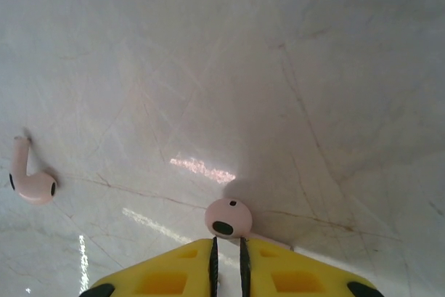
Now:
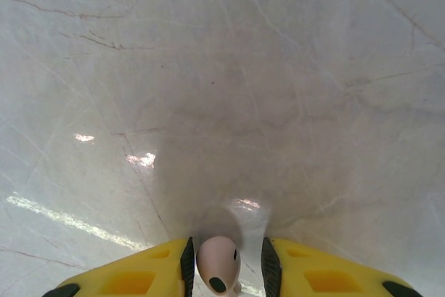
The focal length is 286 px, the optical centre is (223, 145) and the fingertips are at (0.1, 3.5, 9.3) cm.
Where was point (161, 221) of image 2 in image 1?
[319, 149]
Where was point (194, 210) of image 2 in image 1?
[361, 131]
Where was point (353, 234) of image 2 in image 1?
out of view
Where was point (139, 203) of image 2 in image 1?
[294, 129]
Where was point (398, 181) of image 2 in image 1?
out of view
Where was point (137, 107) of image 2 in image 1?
[302, 9]
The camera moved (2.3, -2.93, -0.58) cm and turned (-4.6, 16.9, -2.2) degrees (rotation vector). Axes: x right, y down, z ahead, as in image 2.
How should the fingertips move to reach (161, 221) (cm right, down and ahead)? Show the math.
In image 1: (319, 149)
Lens distortion: small
Corrected for the turn = (319, 149) rotated by (4.6, -16.9, 2.2) degrees = (232, 128)
Parallax in y = 128 - 221 = -93 px
Pixels from centre = 128 - 145 = -17 px
Depth = (focal length * move down - pixels from centre * move ahead) / parallax = (286 * (-2.93) - (-17) * (-0.58)) / (-93) = (-837.98 - 9.86) / (-93) = -847.84 / (-93) = 9.1 cm
Right of the camera = (x - centre x) * depth / focal length = (161 - 223) * 9.1 / 286 = -2.0 cm
Down from the camera = (y - centre y) * depth / focal length = (221 - 145) * 9.1 / 286 = 2.4 cm
From the fingertips = (right, down, depth) - fingertips = (-2.0, 2.4, 9.1) - (0.1, 3.5, 9.3) = (-2.1, -1.1, -0.2) cm
Between the fingers? maybe
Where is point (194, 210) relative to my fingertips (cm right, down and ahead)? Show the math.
In image 1: (361, 131)
Lens distortion: small
Corrected for the turn = (361, 131) rotated by (4.6, -16.9, 2.2) degrees = (269, 113)
Parallax in y = 113 - 210 = -97 px
Pixels from centre = 113 - 145 = -32 px
Depth = (focal length * move down - pixels from centre * move ahead) / parallax = (286 * (-2.93) - (-32) * (-0.58)) / (-97) = (-837.98 - 18.56) / (-97) = -856.54 / (-97) = 8.8 cm
Right of the camera = (x - centre x) * depth / focal length = (194 - 223) * 8.8 / 286 = -0.9 cm
Down from the camera = (y - centre y) * depth / focal length = (210 - 145) * 8.8 / 286 = 2.0 cm
From the fingertips = (right, down, depth) - fingertips = (-0.9, 2.0, 8.8) - (0.1, 3.5, 9.3) = (-1.0, -1.5, -0.5) cm
Between the fingers? maybe
